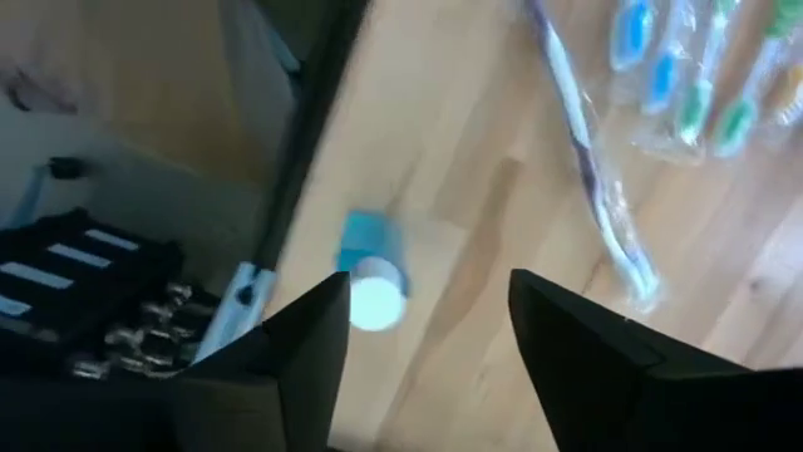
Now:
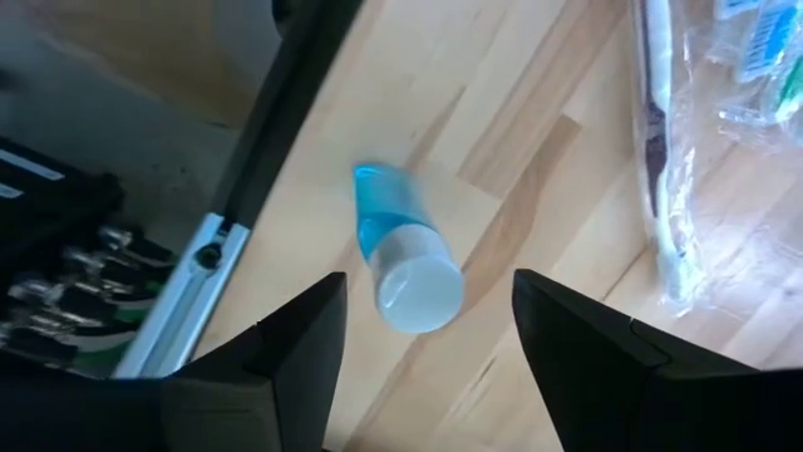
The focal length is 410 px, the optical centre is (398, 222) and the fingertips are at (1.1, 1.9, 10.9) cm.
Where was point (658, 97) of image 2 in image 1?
[578, 134]
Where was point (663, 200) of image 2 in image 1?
[603, 215]
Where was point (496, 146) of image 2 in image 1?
[458, 187]
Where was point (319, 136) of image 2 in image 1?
[319, 189]
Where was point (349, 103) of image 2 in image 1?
[339, 166]
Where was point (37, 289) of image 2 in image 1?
[123, 336]
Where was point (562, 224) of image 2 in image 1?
[524, 244]
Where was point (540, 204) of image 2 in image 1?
[502, 230]
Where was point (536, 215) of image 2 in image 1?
[500, 240]
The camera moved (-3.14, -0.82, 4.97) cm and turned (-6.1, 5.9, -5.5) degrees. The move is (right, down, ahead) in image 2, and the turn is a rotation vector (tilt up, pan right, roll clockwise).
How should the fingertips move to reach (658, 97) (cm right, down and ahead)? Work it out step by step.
Same point in image 1: (578, 134)
Lens distortion: small
Without the rotation = (578, 134) rotated by (6.1, -5.9, 5.5) degrees = (543, 107)
Shift in x = 543 - 658 = -115 px
Pixels from centre = 543 - 398 = 145 px
Depth = (focal length * move right - pixels from centre * move ahead) / shift = (410 * (-3.14) - 145 * 4.97) / (-115) = (-1287.4 - 720.65) / (-115) = -2008.05 / (-115) = 17.5 cm
Right of the camera = (x - centre x) * depth / focal length = (658 - 398) * 17.5 / 410 = 11.1 cm
Down from the camera = (y - centre y) * depth / focal length = (97 - 222) * 17.5 / 410 = -5.3 cm
From the fingertips = (right, down, depth) - fingertips = (11.1, -5.3, 17.5) - (1.1, 1.9, 10.9) = (10.0, -7.2, 6.6) cm
Between the fingers? no
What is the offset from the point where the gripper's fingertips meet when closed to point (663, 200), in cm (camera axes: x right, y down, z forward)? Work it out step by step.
Same point in image 1: (603, 215)
Lens distortion: small
Without the rotation = (603, 215) rotated by (6.1, -5.9, 5.5) degrees = (555, 189)
Shift in x = 555 - 663 = -108 px
Pixels from centre = 555 - 398 = 157 px
Depth = (focal length * move right - pixels from centre * move ahead) / shift = (410 * (-3.14) - 157 * 4.97) / (-108) = (-1287.4 - 780.29) / (-108) = -2067.69 / (-108) = 19.1 cm
Right of the camera ≈ 12.5 cm
Down from the camera ≈ -1.0 cm
From the fingertips = (right, down, depth) - fingertips = (12.5, -1.0, 19.1) - (1.1, 1.9, 10.9) = (11.4, -2.9, 8.2) cm
Between the fingers? no
